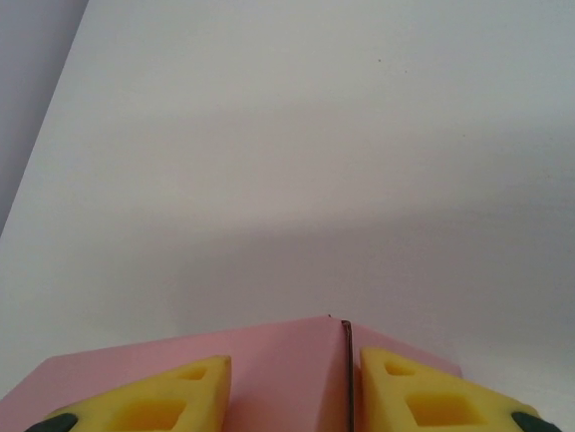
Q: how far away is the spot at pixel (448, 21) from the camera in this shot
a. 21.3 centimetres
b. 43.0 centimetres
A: a
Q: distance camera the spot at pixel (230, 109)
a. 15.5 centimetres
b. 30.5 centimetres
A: b
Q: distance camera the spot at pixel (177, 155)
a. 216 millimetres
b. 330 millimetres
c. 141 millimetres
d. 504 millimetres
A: b
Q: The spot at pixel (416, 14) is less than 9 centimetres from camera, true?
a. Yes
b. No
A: b
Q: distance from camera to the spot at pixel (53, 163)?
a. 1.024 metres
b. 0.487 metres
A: b
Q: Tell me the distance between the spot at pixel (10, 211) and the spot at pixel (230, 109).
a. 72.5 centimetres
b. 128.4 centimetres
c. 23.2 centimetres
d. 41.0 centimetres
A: d
